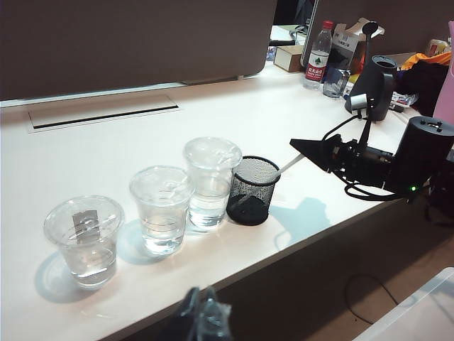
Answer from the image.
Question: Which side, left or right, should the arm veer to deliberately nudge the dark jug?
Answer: right

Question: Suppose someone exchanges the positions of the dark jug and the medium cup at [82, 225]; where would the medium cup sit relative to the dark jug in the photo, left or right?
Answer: right

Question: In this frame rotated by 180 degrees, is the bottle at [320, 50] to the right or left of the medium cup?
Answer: left

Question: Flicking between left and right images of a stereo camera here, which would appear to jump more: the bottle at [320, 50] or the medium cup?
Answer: the medium cup

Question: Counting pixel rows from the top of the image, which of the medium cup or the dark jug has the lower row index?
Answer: the dark jug

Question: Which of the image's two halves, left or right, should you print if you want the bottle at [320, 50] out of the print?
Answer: left

